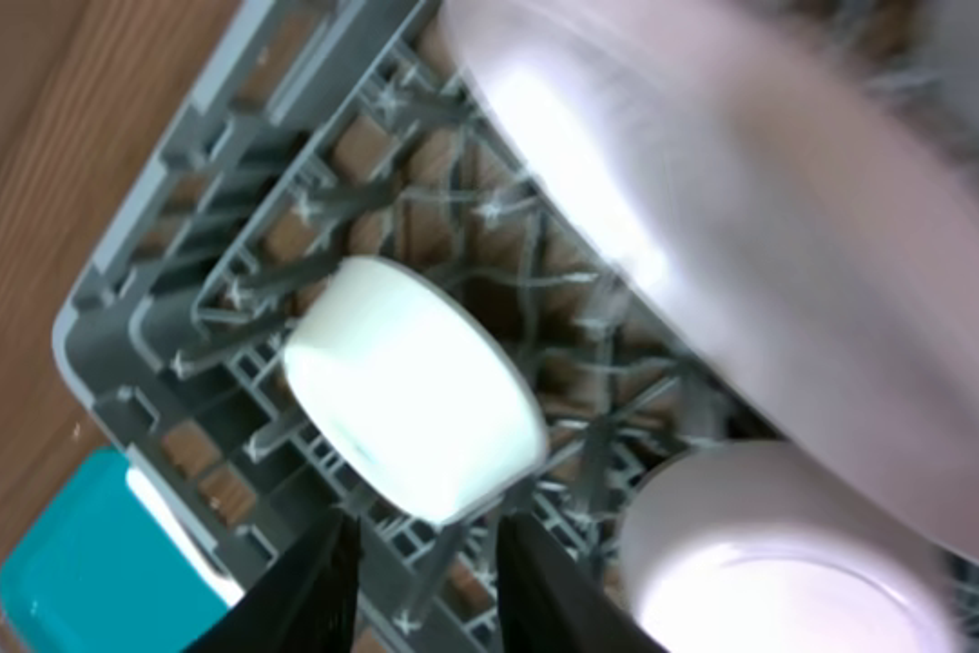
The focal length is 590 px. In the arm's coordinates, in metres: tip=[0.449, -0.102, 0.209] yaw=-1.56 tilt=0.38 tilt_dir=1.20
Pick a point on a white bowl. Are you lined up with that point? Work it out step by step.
White bowl: pixel (412, 390)
Where the gripper would land: (578, 284)
Gap right in the picture ≈ -0.051 m
Gap up in the picture ≈ -0.029 m
Picture right, in the arm's axes = (cos(yaw), sin(yaw)) = (cos(-1.56), sin(-1.56)) = (0.011, -1.000)
Picture up, in the arm's axes = (-sin(yaw), cos(yaw)) = (1.000, 0.011)
Move = gap right × picture right + gap up × picture up = -0.051 × (0.011, -1.000) + (-0.029) × (1.000, 0.011) = (-0.030, 0.051) m
Target = tip + move = (0.449, -0.102) + (-0.030, 0.051) = (0.419, -0.051) m
Distance to move = √((-0.030)² + 0.051²) = 0.059 m
Lined up (within 0.02 m)? 0.059 ≥ 0.02, so no
